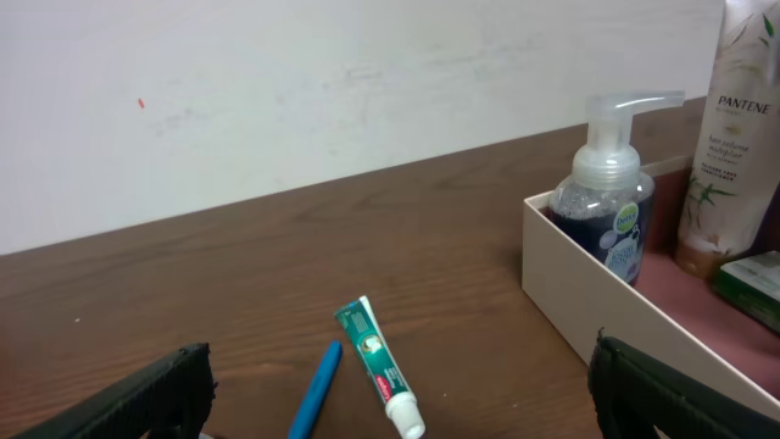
In the camera image, which one lacks the other on its left side: the teal toothpaste tube or the shampoo bottle at (602, 196)?
[1] the teal toothpaste tube
[2] the shampoo bottle
[1]
To push the teal toothpaste tube away from the Pantene bottle at (735, 177), which side of the teal toothpaste tube does my hand go on, left or right, from the camera's view?
[1] left
[2] right
[2]
Spin the picture a full turn in its own plane. Which side of the Pantene bottle at (735, 177) is the shampoo bottle at (602, 196) on then, left or right?
[1] right
[2] left
[2]
